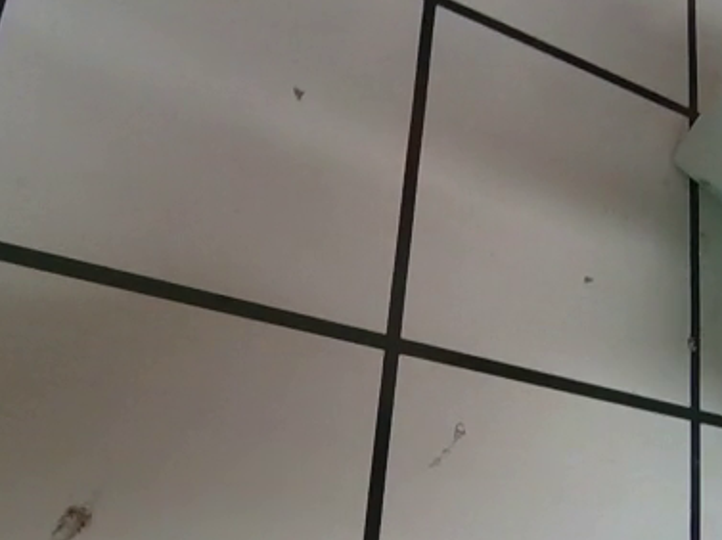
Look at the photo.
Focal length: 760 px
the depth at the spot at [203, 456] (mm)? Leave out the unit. 154
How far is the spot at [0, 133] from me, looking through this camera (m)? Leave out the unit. 0.156
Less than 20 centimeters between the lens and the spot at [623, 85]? No.
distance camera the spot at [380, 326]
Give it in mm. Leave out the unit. 180
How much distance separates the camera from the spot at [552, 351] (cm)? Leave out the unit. 20.0
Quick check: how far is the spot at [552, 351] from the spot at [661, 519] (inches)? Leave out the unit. 2.2
